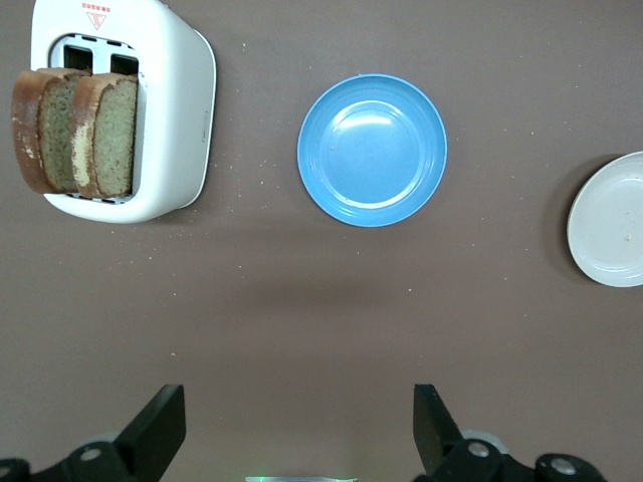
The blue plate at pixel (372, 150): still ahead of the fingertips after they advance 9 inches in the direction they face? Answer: yes
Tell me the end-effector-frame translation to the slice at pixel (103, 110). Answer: left by 6.6 inches, then up by 6.2 inches, then forward by 6.4 inches
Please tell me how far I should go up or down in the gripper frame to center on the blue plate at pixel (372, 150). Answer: up by 6.3 inches
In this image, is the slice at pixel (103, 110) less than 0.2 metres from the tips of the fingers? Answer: no
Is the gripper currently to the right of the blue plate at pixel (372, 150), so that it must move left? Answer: no
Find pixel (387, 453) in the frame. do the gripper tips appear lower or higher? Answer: higher
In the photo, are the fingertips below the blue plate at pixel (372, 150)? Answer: yes
